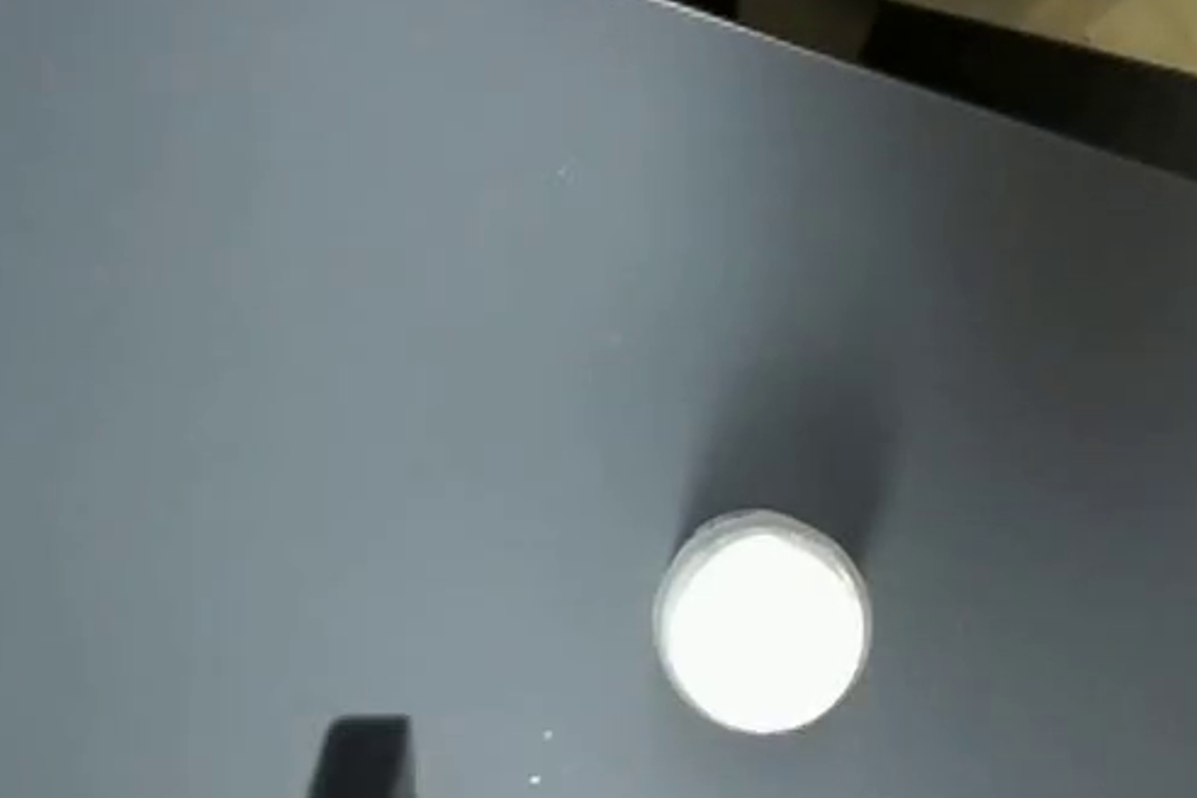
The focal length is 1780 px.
Estimate the white cap's real width, not how big it looks in the image. (Unit: centimeters) Number only.
4.7

Tell me the distance from the viewpoint to the white cap. (Unit: centimeters) Number only.
38.7

